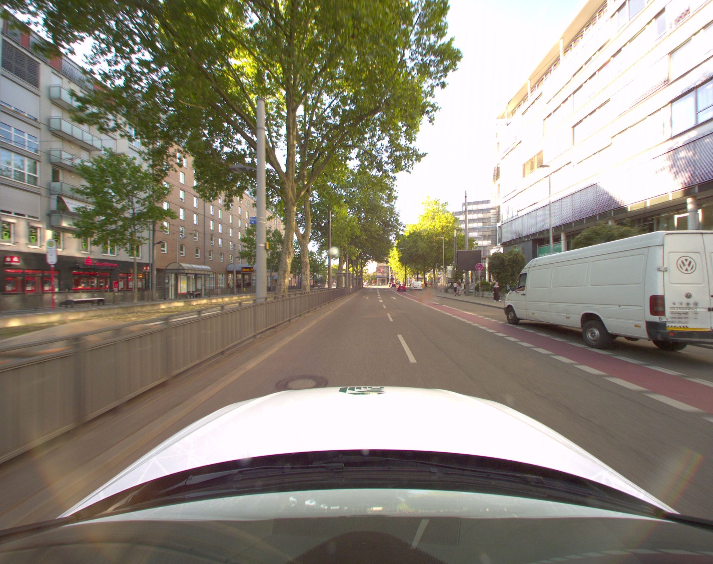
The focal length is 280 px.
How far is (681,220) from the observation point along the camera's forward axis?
20.1 meters

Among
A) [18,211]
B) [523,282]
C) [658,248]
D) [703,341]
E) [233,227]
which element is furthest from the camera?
[233,227]

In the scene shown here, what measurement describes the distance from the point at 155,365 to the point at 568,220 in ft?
109

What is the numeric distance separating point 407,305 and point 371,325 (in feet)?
32.1

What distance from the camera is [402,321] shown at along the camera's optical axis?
11511 millimetres

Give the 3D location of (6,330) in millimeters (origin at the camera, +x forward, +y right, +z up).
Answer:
(10586, -13326, -1836)

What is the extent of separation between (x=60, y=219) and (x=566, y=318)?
3724 centimetres

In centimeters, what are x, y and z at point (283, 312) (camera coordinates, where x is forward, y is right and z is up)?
(879, -231, -95)

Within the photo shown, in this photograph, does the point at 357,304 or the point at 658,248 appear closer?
the point at 658,248

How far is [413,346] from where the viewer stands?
6.96 meters

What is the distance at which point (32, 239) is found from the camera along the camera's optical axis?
23.6 metres

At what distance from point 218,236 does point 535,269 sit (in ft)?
180

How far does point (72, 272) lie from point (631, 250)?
39.1 meters

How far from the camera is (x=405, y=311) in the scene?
15.7m

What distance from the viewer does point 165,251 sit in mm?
39079

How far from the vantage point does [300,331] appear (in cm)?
864

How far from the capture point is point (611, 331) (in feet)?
20.6

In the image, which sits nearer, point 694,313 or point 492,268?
point 694,313

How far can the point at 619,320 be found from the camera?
603 cm

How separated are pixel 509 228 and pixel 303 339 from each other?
38.2 m

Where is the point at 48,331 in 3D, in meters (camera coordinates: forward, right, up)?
(10.25, -11.38, -1.81)

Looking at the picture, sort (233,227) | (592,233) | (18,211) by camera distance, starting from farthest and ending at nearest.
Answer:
1. (233,227)
2. (18,211)
3. (592,233)

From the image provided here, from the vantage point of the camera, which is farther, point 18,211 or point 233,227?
point 233,227
